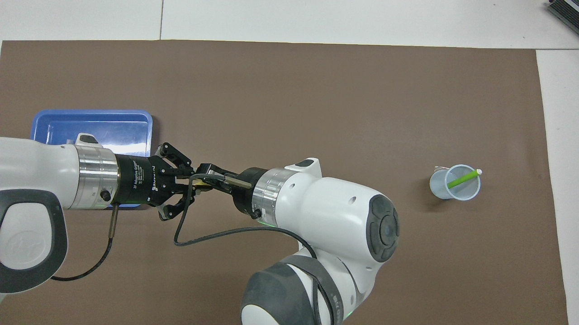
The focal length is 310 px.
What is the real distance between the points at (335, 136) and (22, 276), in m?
0.731
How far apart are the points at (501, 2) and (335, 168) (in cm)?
74.5
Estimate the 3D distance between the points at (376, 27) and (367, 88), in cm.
19.8
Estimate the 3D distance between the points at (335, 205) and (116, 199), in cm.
32.5
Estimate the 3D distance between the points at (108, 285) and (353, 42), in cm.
96.6
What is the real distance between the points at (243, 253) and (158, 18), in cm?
74.3
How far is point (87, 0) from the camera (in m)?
0.949
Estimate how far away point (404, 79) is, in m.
0.928
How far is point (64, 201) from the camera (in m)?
0.389
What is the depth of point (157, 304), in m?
0.819
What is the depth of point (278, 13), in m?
0.950
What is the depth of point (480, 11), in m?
0.964
